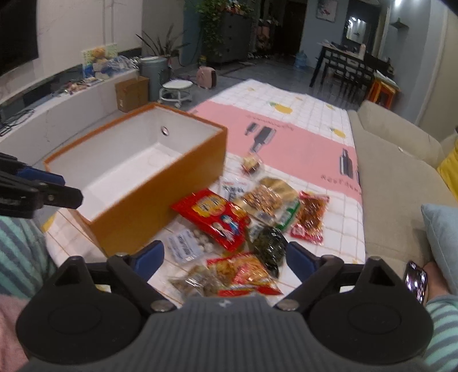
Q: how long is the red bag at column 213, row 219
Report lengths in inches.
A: 4.8
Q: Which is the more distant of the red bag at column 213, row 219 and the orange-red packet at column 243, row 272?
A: red bag
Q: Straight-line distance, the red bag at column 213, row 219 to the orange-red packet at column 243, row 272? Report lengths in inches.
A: 4.0
